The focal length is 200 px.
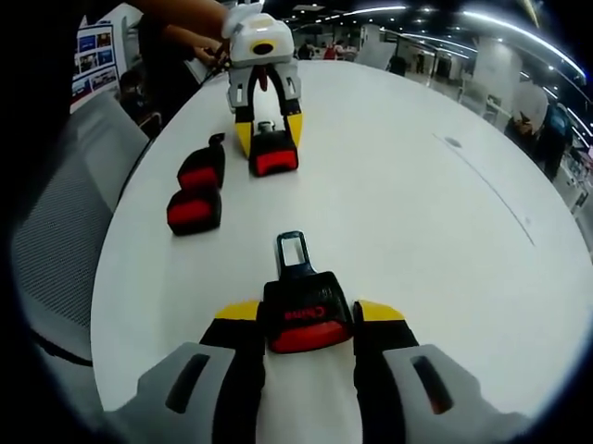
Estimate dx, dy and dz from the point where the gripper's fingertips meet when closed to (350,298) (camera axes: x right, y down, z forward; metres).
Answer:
(0.030, -0.006, 0.001)

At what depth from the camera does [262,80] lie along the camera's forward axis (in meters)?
0.246

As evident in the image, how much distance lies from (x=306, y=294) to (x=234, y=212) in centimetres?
11.2

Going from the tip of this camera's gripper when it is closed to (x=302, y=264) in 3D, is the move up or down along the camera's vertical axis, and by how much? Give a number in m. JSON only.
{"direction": "up", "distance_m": 0.029}

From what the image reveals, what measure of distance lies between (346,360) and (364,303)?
0.043m

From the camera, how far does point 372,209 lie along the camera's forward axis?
178 millimetres

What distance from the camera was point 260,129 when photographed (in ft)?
0.953

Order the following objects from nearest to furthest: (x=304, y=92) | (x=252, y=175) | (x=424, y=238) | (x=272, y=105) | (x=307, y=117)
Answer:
(x=424, y=238)
(x=252, y=175)
(x=307, y=117)
(x=272, y=105)
(x=304, y=92)

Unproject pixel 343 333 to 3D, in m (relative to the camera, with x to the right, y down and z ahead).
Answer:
(0.022, 0.063, 0.091)

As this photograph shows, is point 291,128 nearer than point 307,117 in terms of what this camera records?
Yes

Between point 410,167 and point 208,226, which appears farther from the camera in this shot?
point 410,167

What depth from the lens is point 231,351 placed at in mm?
58

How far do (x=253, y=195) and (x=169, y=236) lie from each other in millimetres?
100

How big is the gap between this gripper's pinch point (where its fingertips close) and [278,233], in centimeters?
6.7

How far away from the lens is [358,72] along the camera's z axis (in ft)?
2.675

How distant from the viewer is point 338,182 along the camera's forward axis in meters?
0.204

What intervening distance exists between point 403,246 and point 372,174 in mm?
97

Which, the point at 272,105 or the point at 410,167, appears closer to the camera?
the point at 410,167

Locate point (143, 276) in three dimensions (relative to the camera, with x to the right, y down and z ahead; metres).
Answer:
(-0.153, 0.056, 0.135)

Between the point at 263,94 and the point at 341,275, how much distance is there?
53.7 cm

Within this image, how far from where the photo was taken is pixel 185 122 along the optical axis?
0.391 meters

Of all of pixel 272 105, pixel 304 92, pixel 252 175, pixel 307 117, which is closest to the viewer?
pixel 252 175

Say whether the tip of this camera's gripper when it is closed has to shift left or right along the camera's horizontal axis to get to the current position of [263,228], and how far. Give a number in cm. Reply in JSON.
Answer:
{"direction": "left", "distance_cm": 3.8}

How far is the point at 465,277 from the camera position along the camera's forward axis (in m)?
0.124

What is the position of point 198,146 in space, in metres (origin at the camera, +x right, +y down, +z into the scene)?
(-0.176, -0.121, 0.283)

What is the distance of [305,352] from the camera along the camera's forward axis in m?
0.103

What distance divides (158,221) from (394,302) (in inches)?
9.55
